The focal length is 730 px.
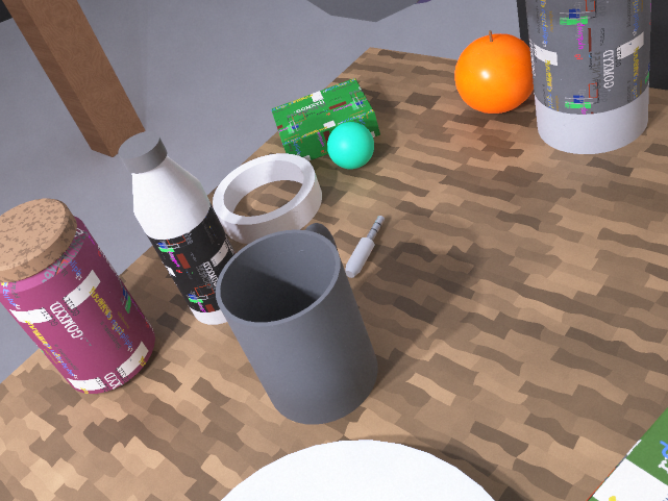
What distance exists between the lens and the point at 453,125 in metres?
0.68

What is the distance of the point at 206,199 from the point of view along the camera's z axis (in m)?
0.52

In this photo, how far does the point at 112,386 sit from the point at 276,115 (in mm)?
318

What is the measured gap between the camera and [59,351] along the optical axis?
1.681 feet

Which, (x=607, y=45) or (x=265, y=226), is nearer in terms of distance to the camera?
(x=607, y=45)

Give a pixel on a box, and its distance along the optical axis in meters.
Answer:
[321, 118], 0.697 meters

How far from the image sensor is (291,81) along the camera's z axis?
2385 millimetres

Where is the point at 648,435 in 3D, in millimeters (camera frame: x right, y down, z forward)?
(103, 61, 245)

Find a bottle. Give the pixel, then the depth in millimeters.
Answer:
(178, 223), 503 millimeters

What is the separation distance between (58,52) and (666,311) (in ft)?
6.58

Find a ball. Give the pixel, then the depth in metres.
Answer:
[350, 145], 0.641 metres

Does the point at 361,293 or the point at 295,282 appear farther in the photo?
the point at 361,293

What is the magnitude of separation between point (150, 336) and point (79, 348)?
0.212ft

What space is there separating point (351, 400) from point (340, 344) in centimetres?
5.2

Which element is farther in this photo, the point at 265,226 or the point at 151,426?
the point at 265,226

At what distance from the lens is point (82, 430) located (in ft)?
1.75

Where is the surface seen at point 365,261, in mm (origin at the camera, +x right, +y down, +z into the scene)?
(25, 9, 576)

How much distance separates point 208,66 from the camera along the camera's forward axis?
8.622 feet

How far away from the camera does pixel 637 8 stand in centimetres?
52.3

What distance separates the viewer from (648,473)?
236 mm
